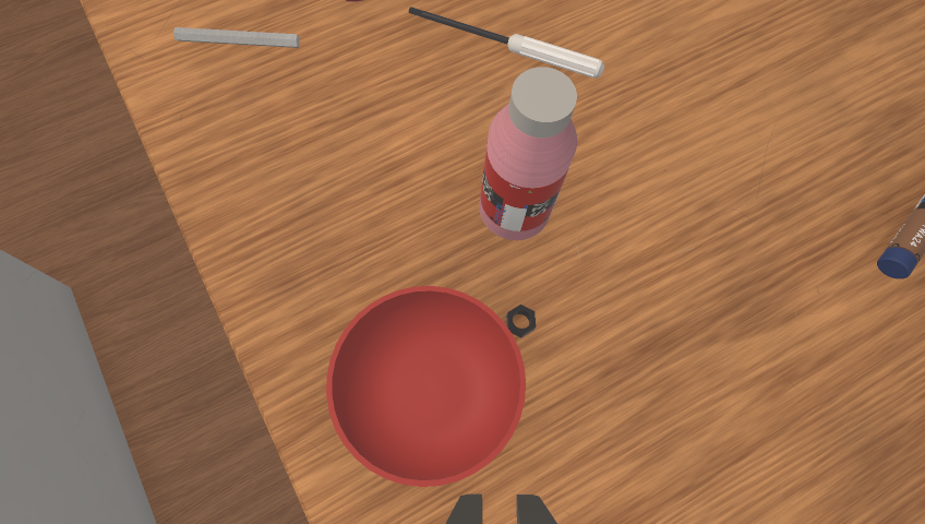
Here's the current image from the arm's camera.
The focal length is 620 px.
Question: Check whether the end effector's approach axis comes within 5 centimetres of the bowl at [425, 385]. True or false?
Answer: false

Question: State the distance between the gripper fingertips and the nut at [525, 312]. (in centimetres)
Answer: Approximately 22.7 centimetres.

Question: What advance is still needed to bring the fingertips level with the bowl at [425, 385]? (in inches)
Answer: About 7.8 inches along the axis.

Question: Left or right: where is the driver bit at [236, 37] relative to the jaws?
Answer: Left!

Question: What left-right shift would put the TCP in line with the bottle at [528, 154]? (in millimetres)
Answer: My estimate is 20 millimetres right.

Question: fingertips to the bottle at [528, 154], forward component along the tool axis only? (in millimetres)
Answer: 178 millimetres along the approach axis.

